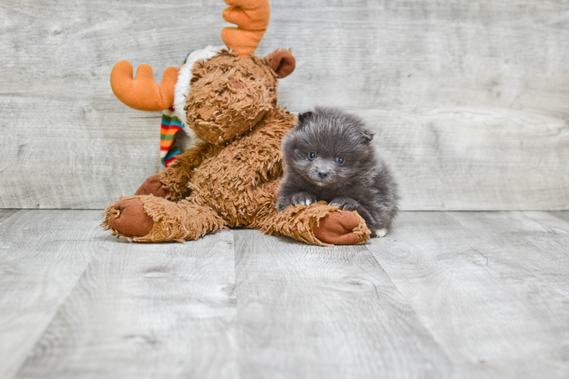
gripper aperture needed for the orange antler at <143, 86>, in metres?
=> Close to 0.065 metres.
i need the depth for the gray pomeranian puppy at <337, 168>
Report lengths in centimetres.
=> Roughly 91.0 centimetres.
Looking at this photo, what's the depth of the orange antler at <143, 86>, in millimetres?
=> 980 millimetres, roughly.
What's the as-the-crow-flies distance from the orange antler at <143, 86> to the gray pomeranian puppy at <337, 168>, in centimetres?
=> The distance is about 30.2 centimetres.
